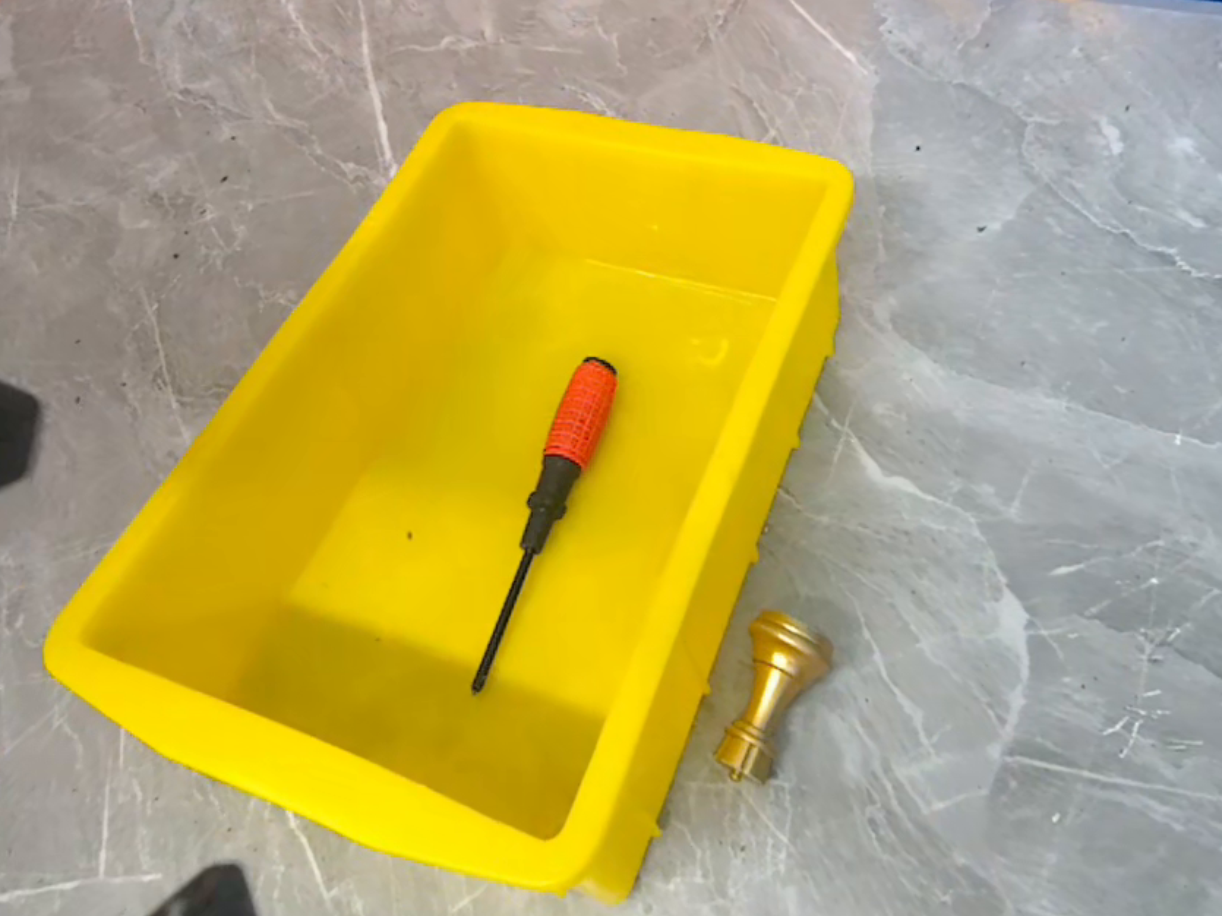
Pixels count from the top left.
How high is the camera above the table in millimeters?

roughly 319 millimetres

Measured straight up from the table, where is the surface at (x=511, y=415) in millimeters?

roughly 0 millimetres

